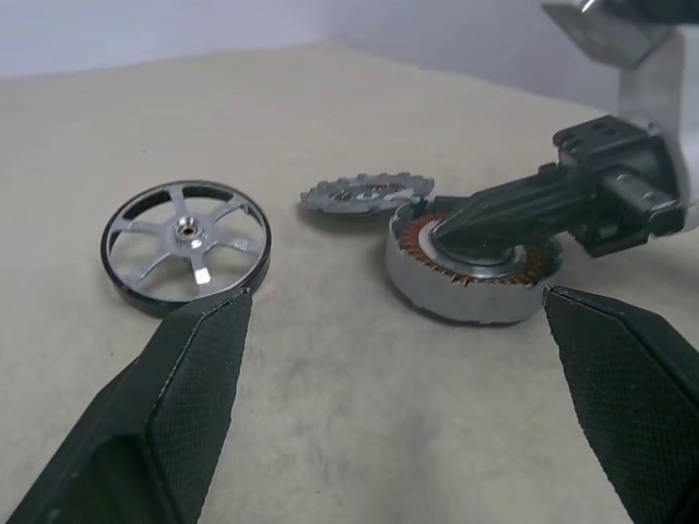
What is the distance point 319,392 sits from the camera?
17.8 centimetres

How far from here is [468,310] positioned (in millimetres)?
205

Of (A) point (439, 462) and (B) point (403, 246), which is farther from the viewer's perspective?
(B) point (403, 246)

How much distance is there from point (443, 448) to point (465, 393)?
2.8 cm

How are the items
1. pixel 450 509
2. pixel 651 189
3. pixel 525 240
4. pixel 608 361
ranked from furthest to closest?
pixel 525 240, pixel 651 189, pixel 450 509, pixel 608 361

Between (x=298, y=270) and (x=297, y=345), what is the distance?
5.4cm

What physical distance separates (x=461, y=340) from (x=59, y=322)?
0.186 meters

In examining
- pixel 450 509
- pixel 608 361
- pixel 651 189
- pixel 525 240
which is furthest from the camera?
pixel 525 240

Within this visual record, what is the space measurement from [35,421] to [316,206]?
0.567 feet

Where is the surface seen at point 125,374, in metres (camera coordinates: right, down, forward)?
(-0.033, 0.016, 0.063)

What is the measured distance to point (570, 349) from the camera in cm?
9.0

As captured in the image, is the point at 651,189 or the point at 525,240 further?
the point at 525,240

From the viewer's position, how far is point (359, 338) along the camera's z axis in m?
0.203

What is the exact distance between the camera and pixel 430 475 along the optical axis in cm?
15.1

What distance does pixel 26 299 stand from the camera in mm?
202

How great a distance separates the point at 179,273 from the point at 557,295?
186 millimetres

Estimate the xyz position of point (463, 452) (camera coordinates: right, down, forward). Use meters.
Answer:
(0.042, 0.070, 0.159)

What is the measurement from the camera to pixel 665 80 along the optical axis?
0.170m

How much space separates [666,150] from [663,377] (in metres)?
0.159

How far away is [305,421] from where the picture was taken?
0.167 metres

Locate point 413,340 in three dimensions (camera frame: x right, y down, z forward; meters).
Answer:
(0.029, 0.036, 0.203)

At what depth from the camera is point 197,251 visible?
0.213 meters

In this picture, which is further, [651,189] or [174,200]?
[174,200]
